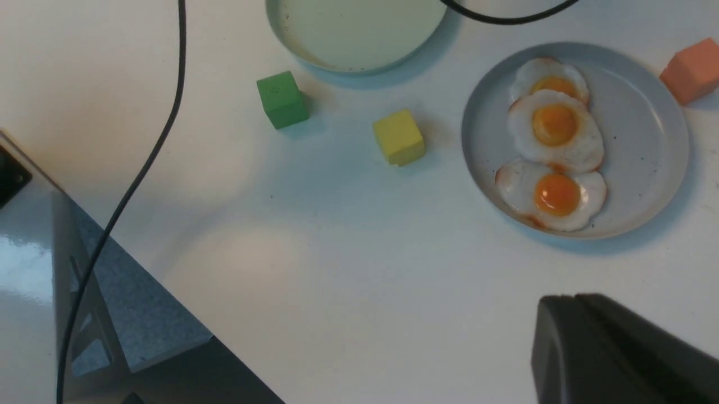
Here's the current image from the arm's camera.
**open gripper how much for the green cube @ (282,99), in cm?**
3.9 cm

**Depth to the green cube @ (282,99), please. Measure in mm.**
484 mm

